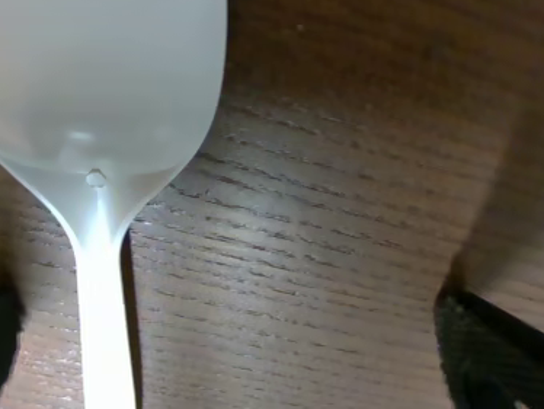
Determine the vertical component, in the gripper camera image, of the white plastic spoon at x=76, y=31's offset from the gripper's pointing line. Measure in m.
0.059 up
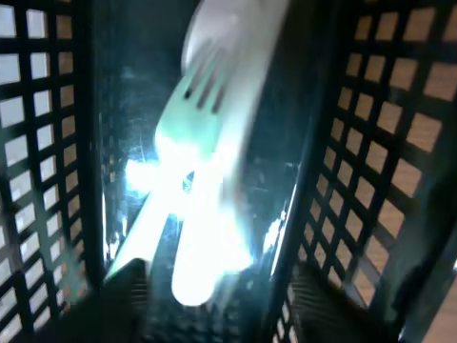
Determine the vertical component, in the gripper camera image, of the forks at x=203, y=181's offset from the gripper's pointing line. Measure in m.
0.015 up
